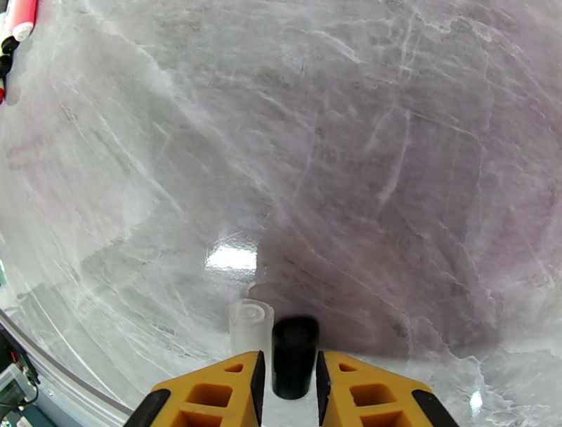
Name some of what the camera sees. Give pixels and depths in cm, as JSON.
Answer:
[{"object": "short black plastic pen cap", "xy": [296, 355], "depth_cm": 8.9}, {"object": "short translucent whitish plastic cap", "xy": [249, 328], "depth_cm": 9.7}]

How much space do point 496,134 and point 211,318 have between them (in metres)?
0.12

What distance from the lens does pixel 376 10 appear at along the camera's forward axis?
0.07 m

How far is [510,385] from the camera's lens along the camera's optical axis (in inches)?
3.52

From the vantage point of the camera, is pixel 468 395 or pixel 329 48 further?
pixel 468 395

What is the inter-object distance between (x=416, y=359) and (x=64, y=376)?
314 mm

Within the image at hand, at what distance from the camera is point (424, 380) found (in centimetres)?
9.7

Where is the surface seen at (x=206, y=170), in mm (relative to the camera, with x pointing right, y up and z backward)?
(-26, 14, -90)

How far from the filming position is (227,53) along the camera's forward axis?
0.08 metres

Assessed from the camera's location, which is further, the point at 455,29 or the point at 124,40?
the point at 124,40

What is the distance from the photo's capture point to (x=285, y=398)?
3.92 inches

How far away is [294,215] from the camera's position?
0.288 feet

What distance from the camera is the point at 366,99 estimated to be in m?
0.07

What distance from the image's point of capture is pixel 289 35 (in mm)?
72

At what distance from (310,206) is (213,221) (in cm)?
3.2

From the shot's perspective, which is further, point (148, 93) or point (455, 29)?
point (148, 93)

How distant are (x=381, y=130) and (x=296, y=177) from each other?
0.089 ft

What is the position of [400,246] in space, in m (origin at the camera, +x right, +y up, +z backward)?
(0.033, -0.009, -0.084)
